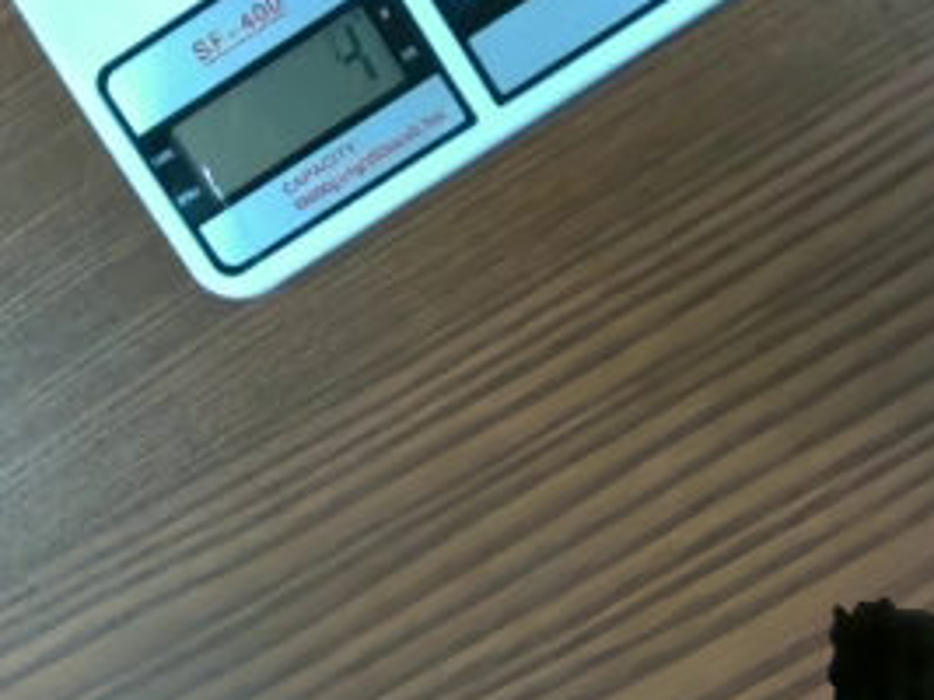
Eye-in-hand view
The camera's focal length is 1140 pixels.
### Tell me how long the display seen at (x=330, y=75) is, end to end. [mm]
~51 mm

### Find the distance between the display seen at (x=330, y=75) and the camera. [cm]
~25.5 cm

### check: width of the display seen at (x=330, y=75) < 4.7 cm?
Yes

